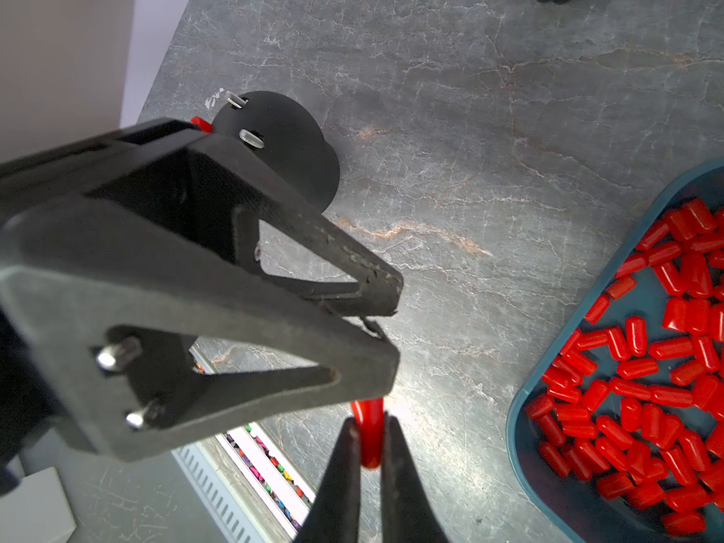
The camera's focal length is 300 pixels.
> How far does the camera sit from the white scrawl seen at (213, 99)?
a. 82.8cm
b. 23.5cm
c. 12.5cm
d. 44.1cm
d. 44.1cm
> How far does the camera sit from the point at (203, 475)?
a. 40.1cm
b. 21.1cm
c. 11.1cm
a. 40.1cm
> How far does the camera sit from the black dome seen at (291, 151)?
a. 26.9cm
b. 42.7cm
a. 26.9cm
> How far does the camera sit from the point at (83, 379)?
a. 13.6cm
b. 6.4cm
b. 6.4cm
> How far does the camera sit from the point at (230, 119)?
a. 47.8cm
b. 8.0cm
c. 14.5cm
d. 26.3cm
d. 26.3cm
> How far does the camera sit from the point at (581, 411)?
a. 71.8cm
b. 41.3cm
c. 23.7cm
c. 23.7cm
